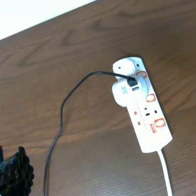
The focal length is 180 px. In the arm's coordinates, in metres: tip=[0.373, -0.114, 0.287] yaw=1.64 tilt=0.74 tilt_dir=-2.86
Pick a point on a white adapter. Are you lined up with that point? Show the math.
White adapter: pixel (120, 93)
Spot straight below the gripper: (140, 153)
Error right in the picture ≈ -0.032 m
Error up in the picture ≈ 0.113 m
Picture right, in the arm's axes = (cos(yaw), sin(yaw)) = (cos(1.64), sin(1.64)) = (-0.069, 0.998)
Picture up, in the arm's axes = (-sin(yaw), cos(yaw)) = (-0.998, -0.069)
Move = error right · picture right + error up · picture up = -0.032 · (-0.069, 0.998) + 0.113 · (-0.998, -0.069) = (-0.111, -0.040) m
New position = tip + move = (0.373, -0.114) + (-0.111, -0.040) = (0.262, -0.154) m
Length of the move = √((-0.111)² + (-0.040)²) = 0.118 m
Lined up (within 0.02 m)? 0.118 ≥ 0.02, so no
